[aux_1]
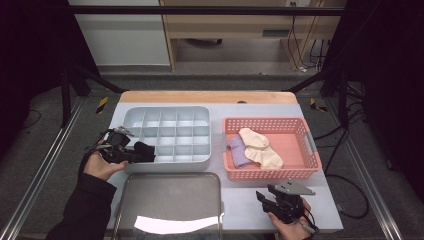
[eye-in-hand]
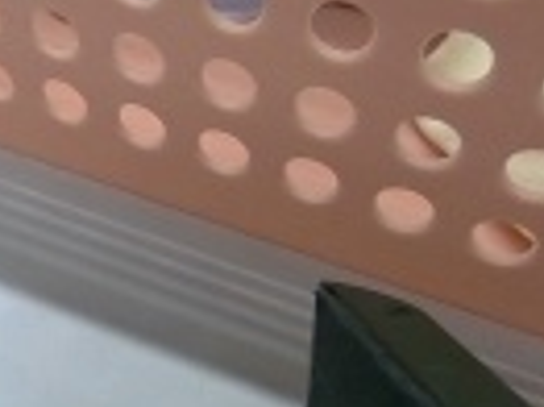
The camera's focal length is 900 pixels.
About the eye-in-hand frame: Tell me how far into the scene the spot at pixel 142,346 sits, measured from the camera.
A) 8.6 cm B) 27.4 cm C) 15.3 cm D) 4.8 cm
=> C
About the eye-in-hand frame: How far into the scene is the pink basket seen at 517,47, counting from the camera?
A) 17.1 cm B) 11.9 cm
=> B
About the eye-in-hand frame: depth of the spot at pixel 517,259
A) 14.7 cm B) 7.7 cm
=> A
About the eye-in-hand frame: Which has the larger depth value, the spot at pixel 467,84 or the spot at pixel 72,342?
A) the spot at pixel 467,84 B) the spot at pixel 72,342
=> B
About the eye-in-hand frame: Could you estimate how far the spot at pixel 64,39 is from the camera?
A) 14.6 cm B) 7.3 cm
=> A
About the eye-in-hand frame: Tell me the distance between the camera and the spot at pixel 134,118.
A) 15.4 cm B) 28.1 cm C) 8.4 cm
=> A
